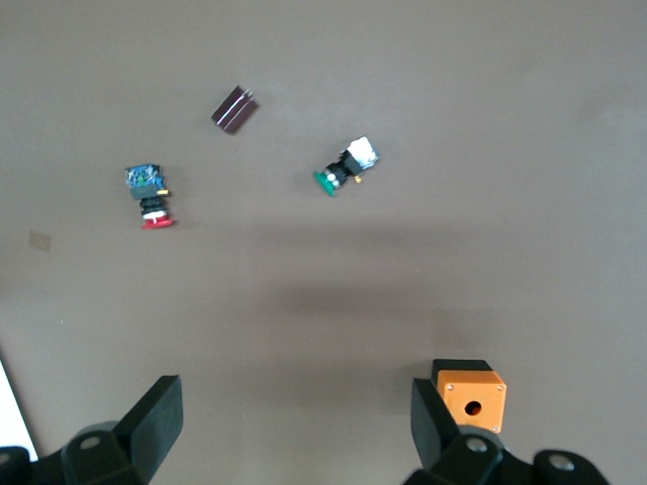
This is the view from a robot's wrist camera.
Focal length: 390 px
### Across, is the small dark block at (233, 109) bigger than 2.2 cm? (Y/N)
Y

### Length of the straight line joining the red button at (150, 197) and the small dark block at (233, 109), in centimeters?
15.2 cm

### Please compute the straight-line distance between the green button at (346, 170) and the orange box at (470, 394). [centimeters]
32.6 cm

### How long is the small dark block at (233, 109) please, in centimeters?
5.9 cm

